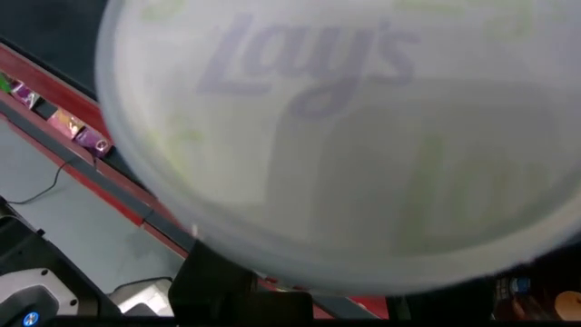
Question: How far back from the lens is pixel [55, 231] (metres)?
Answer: Around 1.165 metres.

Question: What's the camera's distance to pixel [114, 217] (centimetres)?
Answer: I'd say 117.6 centimetres.

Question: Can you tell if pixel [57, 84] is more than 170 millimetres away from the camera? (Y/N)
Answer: Y.

